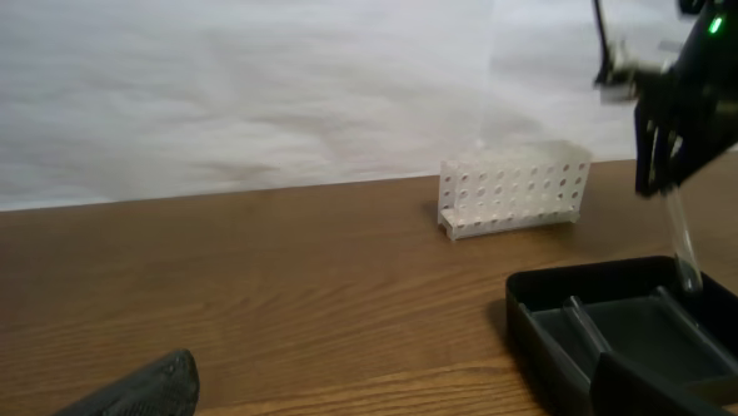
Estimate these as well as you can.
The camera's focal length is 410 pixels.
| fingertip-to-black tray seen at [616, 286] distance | 35.5 cm. |
